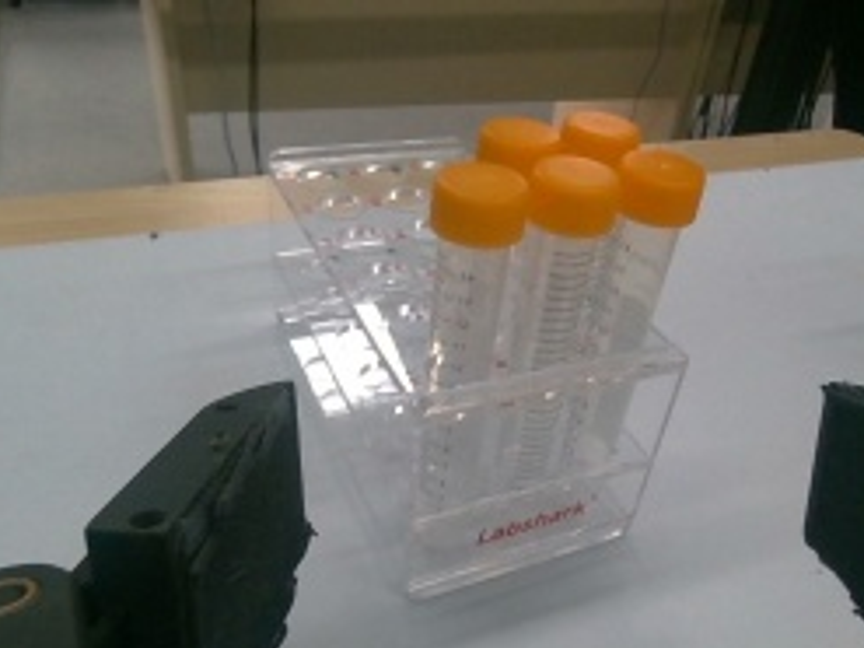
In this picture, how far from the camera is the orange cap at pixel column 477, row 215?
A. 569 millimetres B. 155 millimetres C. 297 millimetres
B.

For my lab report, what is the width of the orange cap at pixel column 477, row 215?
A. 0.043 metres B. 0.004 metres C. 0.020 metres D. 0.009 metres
C.

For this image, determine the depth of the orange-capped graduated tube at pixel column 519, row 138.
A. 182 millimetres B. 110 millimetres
A.

